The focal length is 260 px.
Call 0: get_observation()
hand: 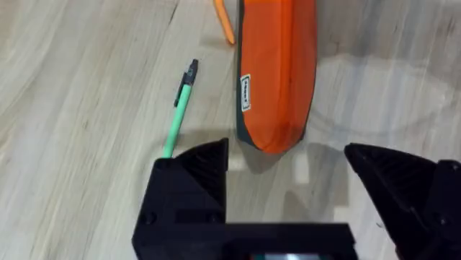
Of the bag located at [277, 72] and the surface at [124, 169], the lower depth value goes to the bag located at [277, 72].
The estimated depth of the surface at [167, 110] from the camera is 32.1 centimeters.
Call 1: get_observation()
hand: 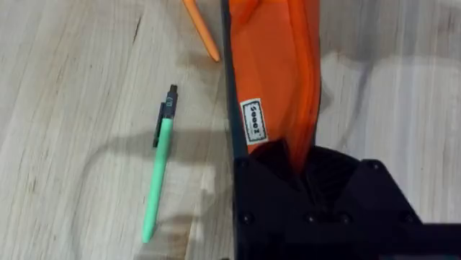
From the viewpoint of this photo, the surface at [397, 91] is 28.3 centimeters away.
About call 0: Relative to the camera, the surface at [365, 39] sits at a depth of 32.7 centimeters.
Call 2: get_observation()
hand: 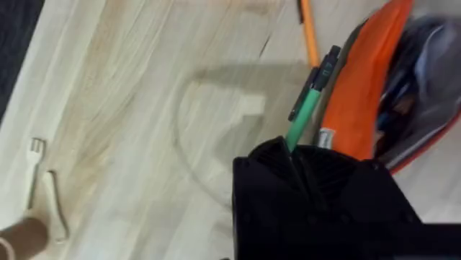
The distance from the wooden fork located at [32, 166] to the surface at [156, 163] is 19.5 centimeters.
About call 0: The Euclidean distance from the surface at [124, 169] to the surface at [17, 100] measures 16.3 centimeters.
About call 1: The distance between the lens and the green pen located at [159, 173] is 24.2 centimeters.
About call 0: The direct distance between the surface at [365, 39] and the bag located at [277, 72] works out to 17.3 centimeters.
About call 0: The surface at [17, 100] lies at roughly 32.7 centimeters from the camera.
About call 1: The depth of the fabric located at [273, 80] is 20.0 centimeters.
